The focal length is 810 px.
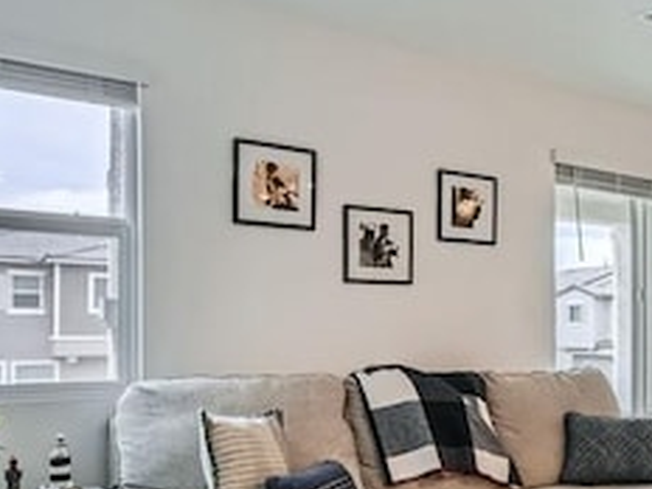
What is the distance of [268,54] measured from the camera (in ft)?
11.3

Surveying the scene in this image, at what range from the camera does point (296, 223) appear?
342cm

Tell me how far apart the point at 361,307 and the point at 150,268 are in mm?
853

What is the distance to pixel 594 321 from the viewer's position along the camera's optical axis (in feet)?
13.9

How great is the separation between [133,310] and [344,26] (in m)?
1.42

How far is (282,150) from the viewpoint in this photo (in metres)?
3.42

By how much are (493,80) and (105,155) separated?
1.78 metres

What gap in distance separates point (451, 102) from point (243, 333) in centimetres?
145

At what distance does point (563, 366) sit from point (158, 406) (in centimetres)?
213

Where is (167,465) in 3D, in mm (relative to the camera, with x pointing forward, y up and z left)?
(2766, -710, 476)

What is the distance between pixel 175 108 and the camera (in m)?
3.27

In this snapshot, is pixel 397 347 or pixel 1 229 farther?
pixel 397 347

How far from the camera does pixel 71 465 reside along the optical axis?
288 cm

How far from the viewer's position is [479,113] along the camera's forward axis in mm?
3906

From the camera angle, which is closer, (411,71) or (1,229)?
(1,229)

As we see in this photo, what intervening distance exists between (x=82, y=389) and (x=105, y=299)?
33cm

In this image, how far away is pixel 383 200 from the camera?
363 centimetres

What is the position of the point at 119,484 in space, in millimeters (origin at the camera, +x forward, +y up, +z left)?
(2847, -787, 633)

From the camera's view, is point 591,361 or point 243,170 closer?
point 243,170

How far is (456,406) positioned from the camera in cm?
320

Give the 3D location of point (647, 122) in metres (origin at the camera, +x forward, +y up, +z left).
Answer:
(4.39, 0.71, -1.81)
